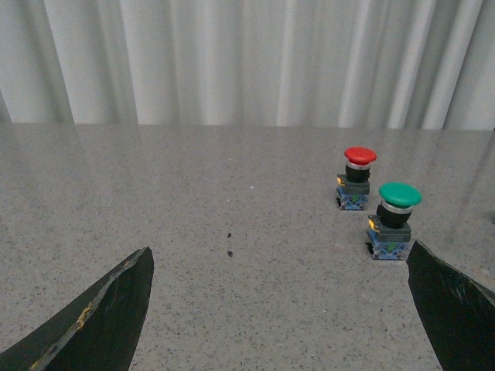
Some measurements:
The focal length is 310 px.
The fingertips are 15.1 centimeters off the table.
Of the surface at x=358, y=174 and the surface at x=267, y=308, the surface at x=358, y=174 is higher.
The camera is 21.9 centimeters above the table.
